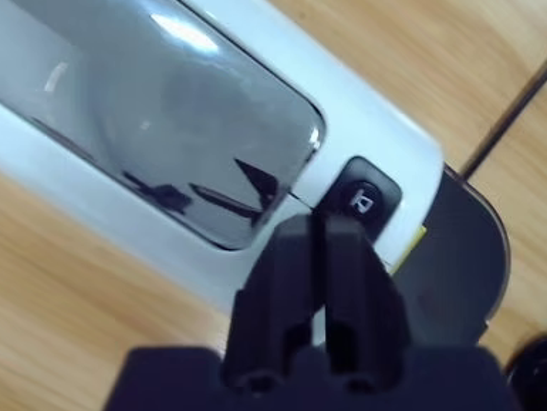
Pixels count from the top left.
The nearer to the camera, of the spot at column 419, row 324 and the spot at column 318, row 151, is the spot at column 318, row 151.
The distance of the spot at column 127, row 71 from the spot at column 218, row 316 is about 26 centimetres.
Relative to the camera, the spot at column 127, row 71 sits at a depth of 12 centimetres.
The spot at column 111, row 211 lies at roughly 13 centimetres from the camera.
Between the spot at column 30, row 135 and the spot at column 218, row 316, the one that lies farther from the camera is the spot at column 218, row 316.
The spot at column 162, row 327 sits 34 centimetres from the camera.
